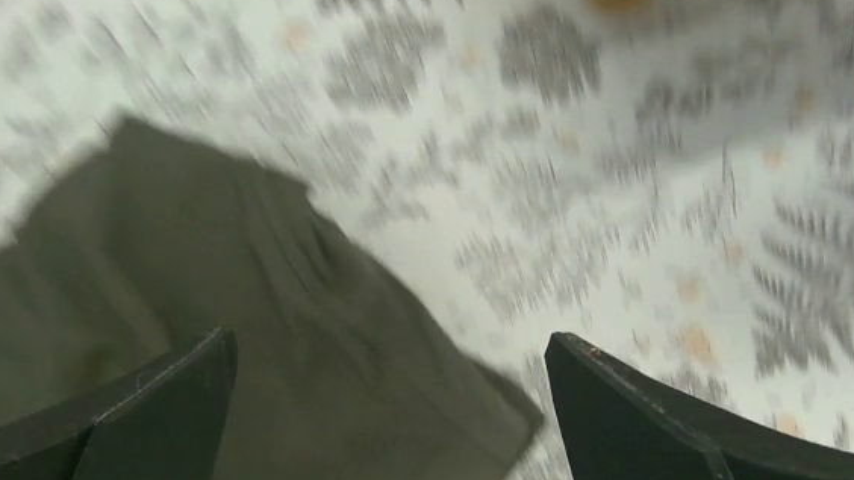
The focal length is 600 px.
The gripper's remaining advance to be level with the floral table cover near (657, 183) is 0.155 m.
With respect to the fingers, the floral table cover is located on the right.
